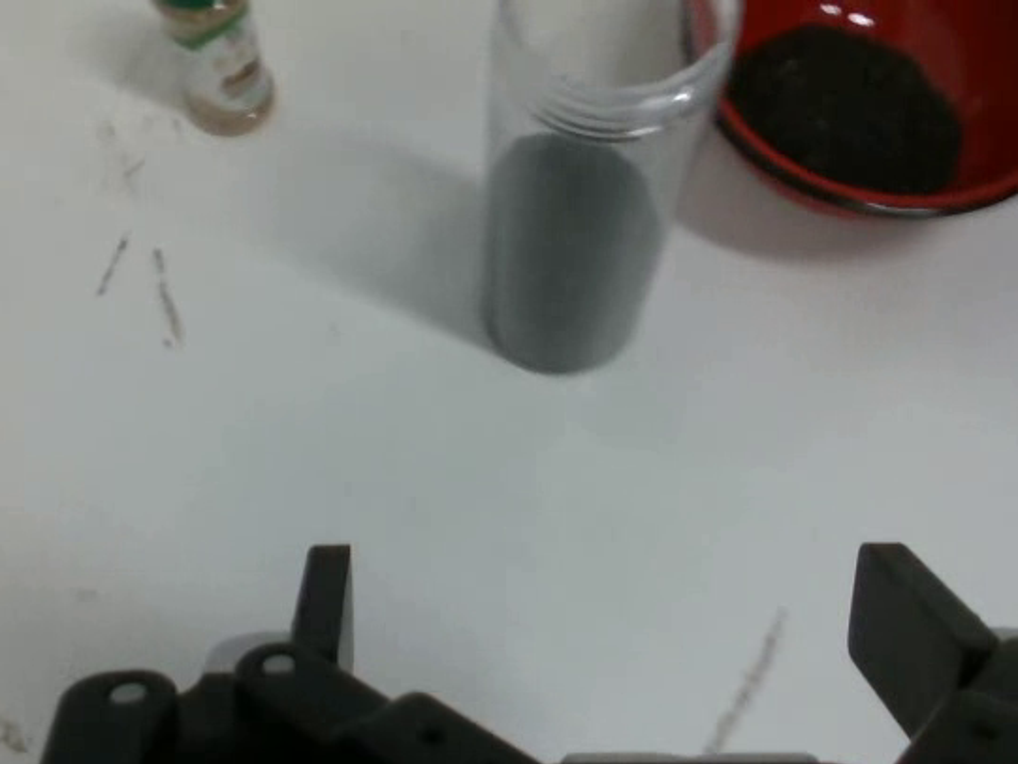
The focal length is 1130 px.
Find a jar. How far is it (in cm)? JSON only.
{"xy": [224, 83], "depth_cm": 46.0}
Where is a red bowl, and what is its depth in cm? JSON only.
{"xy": [962, 38], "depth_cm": 47.4}
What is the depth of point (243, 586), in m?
0.430
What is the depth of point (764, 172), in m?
0.414
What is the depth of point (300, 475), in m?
0.444
